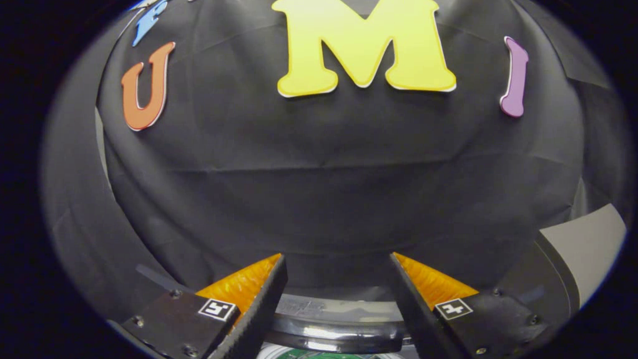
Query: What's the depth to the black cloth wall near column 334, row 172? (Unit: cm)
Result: 44.4 centimeters.
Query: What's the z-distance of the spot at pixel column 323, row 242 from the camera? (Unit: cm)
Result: 52.5 centimeters.
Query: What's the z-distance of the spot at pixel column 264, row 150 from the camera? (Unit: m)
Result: 0.440 meters.
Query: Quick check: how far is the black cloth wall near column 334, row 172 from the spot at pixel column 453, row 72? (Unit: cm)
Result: 38.1 centimeters.
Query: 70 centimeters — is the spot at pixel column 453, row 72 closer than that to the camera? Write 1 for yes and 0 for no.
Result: 1
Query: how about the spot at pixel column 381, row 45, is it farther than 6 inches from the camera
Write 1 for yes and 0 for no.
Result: 1
